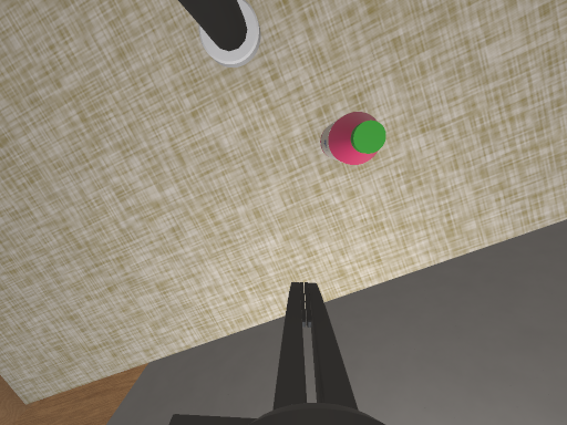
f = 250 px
The distance between the lens and the bottle seen at [361, 138] is 24 cm.
The spot at [543, 413] has a depth from the camera of 39 cm.
The z-distance from the camera to the spot at [395, 239] is 46 cm.
